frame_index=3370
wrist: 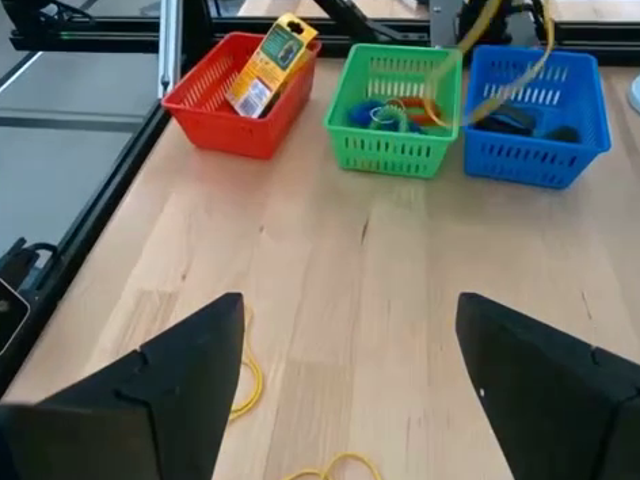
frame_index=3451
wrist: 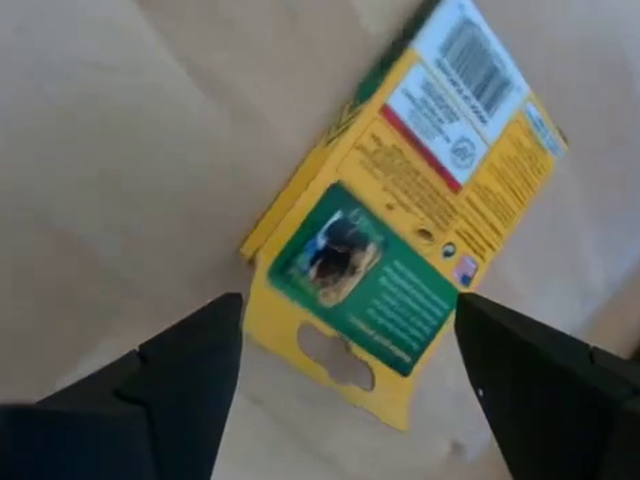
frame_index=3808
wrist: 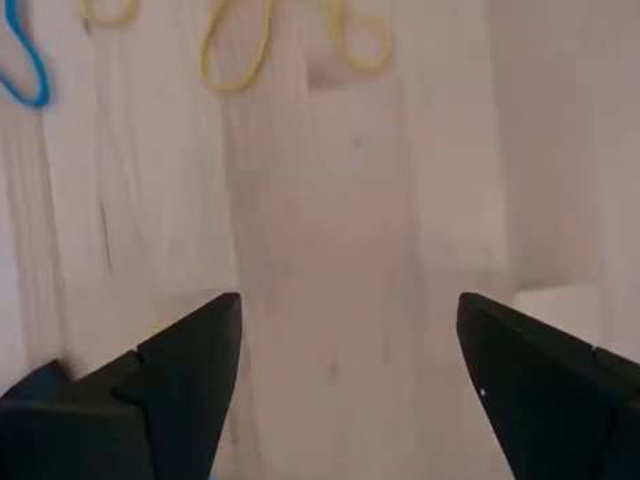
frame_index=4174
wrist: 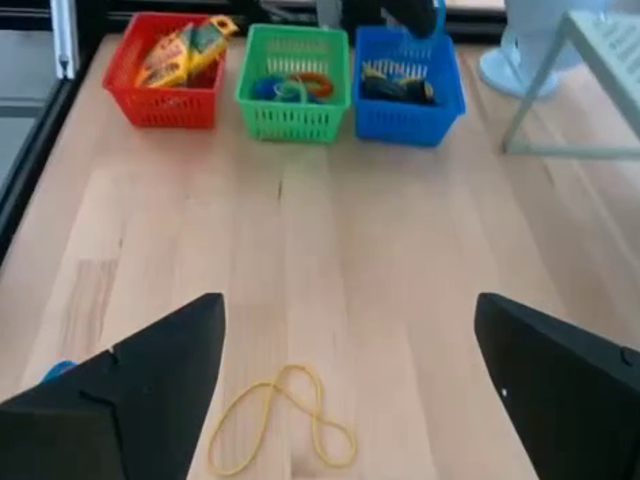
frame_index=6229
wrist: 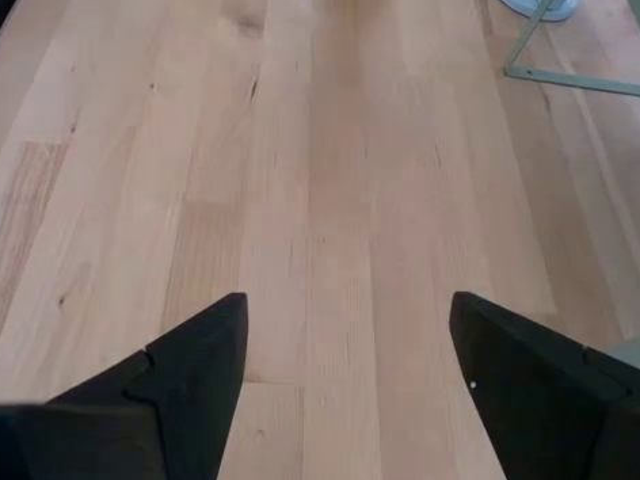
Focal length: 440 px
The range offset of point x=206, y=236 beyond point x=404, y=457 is 0.052 metres.
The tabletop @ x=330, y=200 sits 0.348 metres from the camera.
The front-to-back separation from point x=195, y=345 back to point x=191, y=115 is 0.293 metres.
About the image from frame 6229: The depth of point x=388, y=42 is 0.450 metres.
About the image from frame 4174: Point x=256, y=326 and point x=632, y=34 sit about 0.386 metres from each other.
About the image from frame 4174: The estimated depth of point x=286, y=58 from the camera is 0.537 metres.
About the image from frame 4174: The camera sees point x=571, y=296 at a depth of 0.382 metres.
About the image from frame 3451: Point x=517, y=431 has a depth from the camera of 0.082 metres.
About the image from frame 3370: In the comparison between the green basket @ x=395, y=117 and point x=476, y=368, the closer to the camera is point x=476, y=368.
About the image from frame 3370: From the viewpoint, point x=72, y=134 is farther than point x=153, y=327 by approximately 1.533 metres.
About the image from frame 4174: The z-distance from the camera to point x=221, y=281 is 0.365 metres.
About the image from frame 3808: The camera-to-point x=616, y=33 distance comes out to 0.224 metres.
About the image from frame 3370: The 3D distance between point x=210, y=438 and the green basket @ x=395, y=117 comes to 0.376 metres.
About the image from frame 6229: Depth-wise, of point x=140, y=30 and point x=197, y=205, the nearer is point x=197, y=205.
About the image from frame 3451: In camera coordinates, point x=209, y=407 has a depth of 0.081 metres.
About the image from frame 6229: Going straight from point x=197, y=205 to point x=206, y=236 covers 0.028 metres.
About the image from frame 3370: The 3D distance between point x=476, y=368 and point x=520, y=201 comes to 0.330 metres.
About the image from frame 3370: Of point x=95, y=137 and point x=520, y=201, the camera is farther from point x=95, y=137.
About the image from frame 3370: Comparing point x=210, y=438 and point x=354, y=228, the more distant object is point x=354, y=228.
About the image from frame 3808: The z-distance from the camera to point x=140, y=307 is 0.231 metres.
